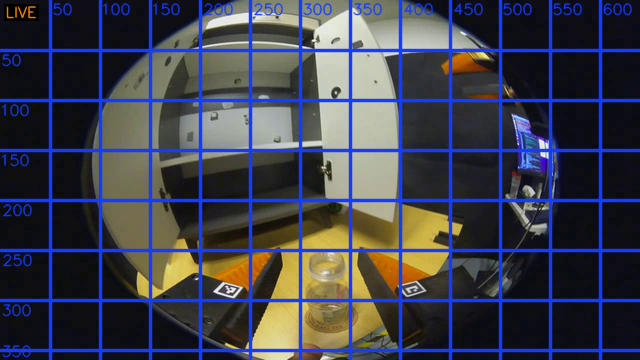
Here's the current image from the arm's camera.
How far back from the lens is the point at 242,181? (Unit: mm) About 597 mm
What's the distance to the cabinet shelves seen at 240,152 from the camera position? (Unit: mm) About 343 mm
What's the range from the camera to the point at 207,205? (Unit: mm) About 493 mm
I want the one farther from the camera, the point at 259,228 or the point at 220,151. The point at 259,228
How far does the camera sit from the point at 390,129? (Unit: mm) About 272 mm
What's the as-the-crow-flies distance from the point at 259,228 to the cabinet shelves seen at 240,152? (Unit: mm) About 378 mm
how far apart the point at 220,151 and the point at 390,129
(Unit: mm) About 373 mm
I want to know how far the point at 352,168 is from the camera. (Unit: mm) About 390 mm
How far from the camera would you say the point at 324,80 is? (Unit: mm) About 388 mm
